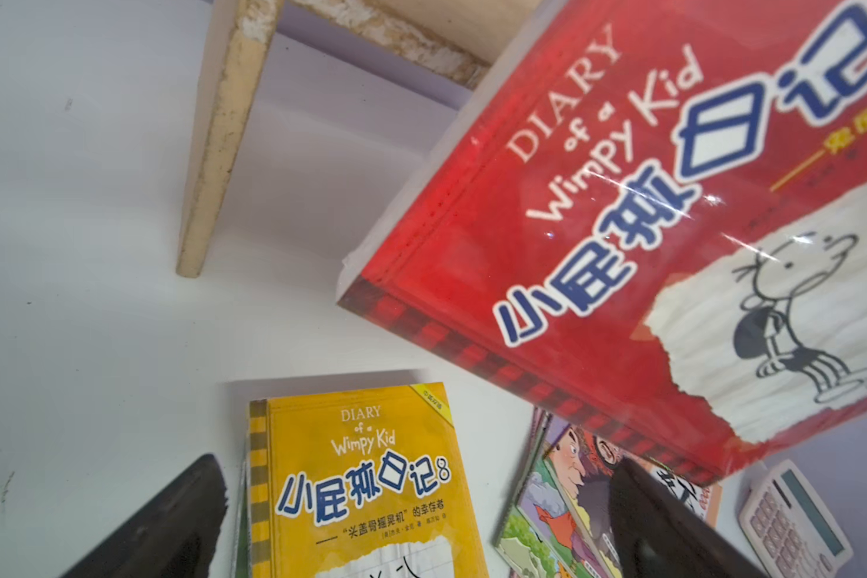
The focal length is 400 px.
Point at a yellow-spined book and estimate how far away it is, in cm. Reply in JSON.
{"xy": [360, 508], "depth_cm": 23.9}
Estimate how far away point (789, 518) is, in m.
0.513
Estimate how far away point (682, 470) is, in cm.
17.5
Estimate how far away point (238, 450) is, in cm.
24.5
